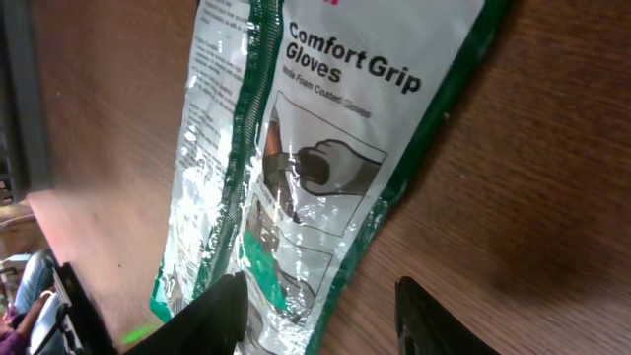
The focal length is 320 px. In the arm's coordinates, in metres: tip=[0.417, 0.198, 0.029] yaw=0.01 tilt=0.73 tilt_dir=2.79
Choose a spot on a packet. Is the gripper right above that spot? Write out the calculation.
Packet: pixel (327, 78)
Spot straight below the gripper: (375, 253)
Error right in the image ≈ -0.012 m
Error up in the image ≈ 0.065 m
Image right, in the arm's axes = (cos(yaw), sin(yaw)) = (cos(0.01), sin(0.01)) = (1.000, 0.010)
Image up, in the arm's axes = (-sin(yaw), cos(yaw)) = (-0.010, 1.000)
Move = error right × image right + error up × image up = -0.012 × (1.000, 0.010) + 0.065 × (-0.010, 1.000) = (-0.013, 0.065) m
Goal = tip + move = (0.417, 0.198) + (-0.013, 0.065) = (0.404, 0.263) m
Length of the move = √((-0.013)² + 0.065²) = 0.066 m
Lined up (within 0.02 m)? 0.066 ≥ 0.02, so no
